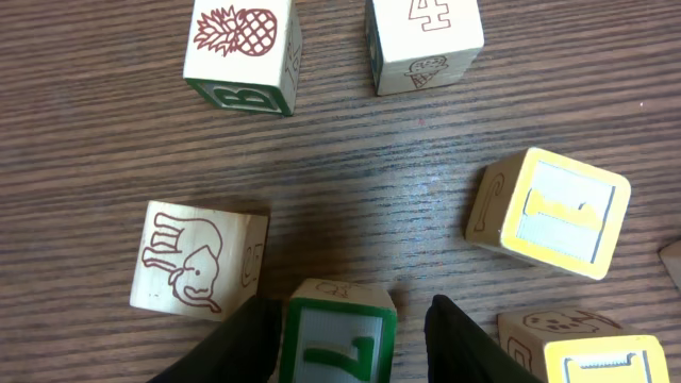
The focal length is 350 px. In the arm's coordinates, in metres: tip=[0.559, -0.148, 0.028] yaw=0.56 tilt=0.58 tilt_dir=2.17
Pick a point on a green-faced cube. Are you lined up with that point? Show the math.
Green-faced cube: pixel (342, 322)
Where the gripper would land: (338, 314)
Offset right in the image ≈ 0.001 m
Offset up in the image ≈ -0.001 m
Image right, in the arm's axes = (cos(yaw), sin(yaw)) = (cos(0.56), sin(0.56)) = (0.847, 0.531)
Image up, in the arm's axes = (-sin(yaw), cos(yaw)) = (-0.531, 0.847)
Move = offset right × image right + offset up × image up = 0.001 × (0.847, 0.531) + (-0.001) × (-0.531, 0.847) = (0.001, 0.000) m
Target = tip + move = (0.559, -0.148) + (0.001, 0.000) = (0.560, -0.148) m
Length of the move = √(0.001² + 0.000²) = 0.001 m
Lined up (within 0.02 m)? 0.001 < 0.02, so yes
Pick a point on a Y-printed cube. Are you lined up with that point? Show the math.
Y-printed cube: pixel (551, 201)
Where the gripper would land: (338, 314)
Offset right in the image ≈ 0.059 m
Offset up in the image ≈ 0.032 m
Image right, in the arm's axes = (cos(yaw), sin(yaw)) = (cos(0.56), sin(0.56)) = (0.847, 0.531)
Image up, in the arm's axes = (-sin(yaw), cos(yaw)) = (-0.531, 0.847)
Move = offset right × image right + offset up × image up = 0.059 × (0.847, 0.531) + 0.032 × (-0.531, 0.847) = (0.033, 0.058) m
Target = tip + move = (0.559, -0.148) + (0.033, 0.058) = (0.592, -0.090) m
Length of the move = √(0.033² + 0.058²) = 0.067 m
Lined up (within 0.02 m)? 0.067 ≥ 0.02, so no
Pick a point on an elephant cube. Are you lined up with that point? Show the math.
Elephant cube: pixel (202, 244)
Where the gripper would land: (338, 314)
Offset right in the image ≈ -0.039 m
Offset up in the image ≈ 0.019 m
Image right, in the arm's axes = (cos(yaw), sin(yaw)) = (cos(0.56), sin(0.56)) = (0.847, 0.531)
Image up, in the arm's axes = (-sin(yaw), cos(yaw)) = (-0.531, 0.847)
Move = offset right × image right + offset up × image up = -0.039 × (0.847, 0.531) + 0.019 × (-0.531, 0.847) = (-0.043, -0.005) m
Target = tip + move = (0.559, -0.148) + (-0.043, -0.005) = (0.516, -0.153) m
Length of the move = √((-0.043)² + (-0.005)²) = 0.043 m
Lined up (within 0.02 m)? 0.043 ≥ 0.02, so no
